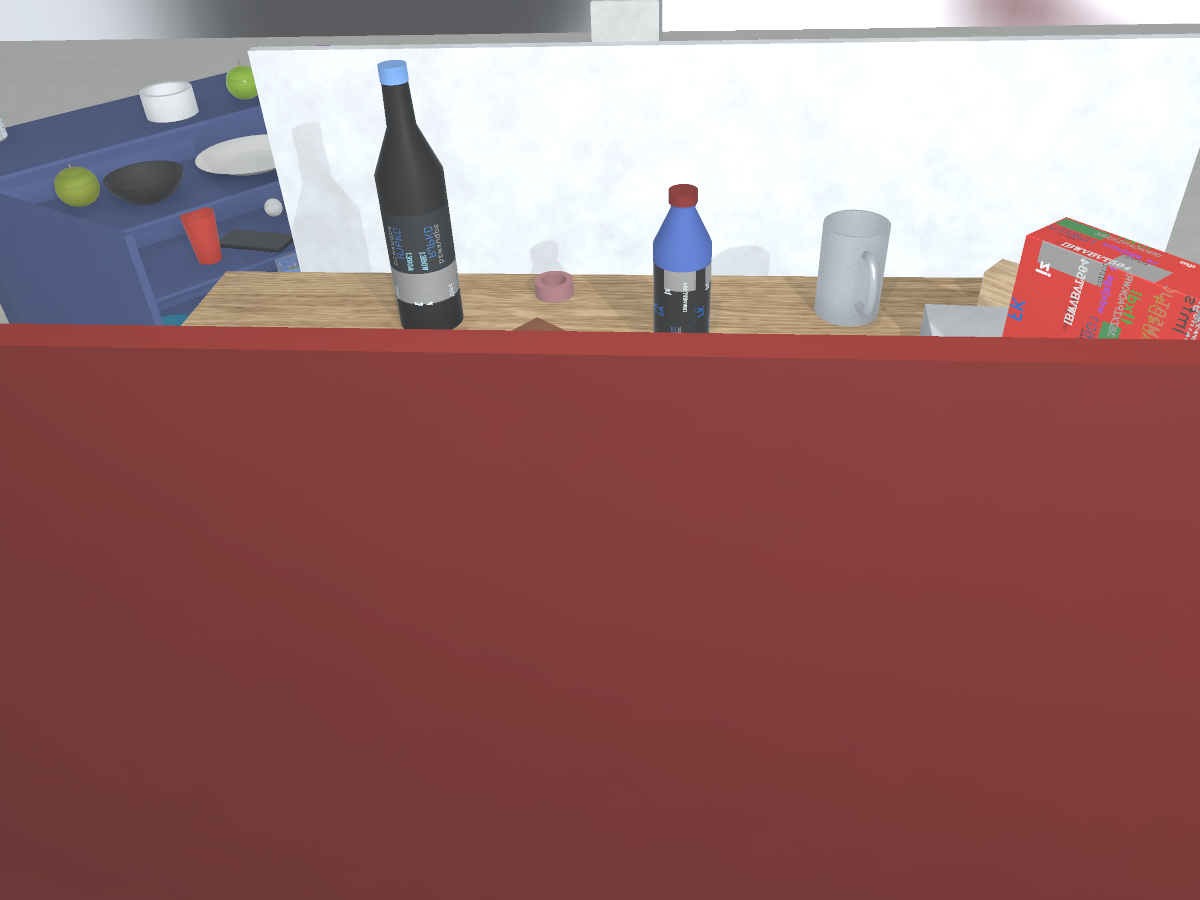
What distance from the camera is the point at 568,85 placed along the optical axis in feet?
4.57

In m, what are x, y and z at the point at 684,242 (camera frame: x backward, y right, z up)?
(-1.021, 0.087, 0.213)

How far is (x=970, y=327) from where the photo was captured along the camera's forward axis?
106.6cm

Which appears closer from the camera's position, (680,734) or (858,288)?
(680,734)

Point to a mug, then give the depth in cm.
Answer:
(851, 267), 111.4 cm

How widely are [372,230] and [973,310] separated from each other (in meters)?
0.92

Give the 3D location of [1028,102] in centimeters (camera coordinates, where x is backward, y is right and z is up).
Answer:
(-135.1, 58.2, 47.2)

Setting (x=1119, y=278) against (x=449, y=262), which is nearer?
(x=1119, y=278)

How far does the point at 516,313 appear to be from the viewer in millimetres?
1213

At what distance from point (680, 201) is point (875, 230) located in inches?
10.86

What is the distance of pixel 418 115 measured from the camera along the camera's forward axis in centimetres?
143.9

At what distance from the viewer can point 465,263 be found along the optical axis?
157.7 cm

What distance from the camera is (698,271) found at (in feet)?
3.41

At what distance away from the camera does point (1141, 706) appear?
1.761 feet

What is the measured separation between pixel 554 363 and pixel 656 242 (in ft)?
2.08

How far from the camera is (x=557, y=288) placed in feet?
4.00

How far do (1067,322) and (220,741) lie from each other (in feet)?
2.50

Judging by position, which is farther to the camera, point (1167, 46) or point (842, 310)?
point (1167, 46)
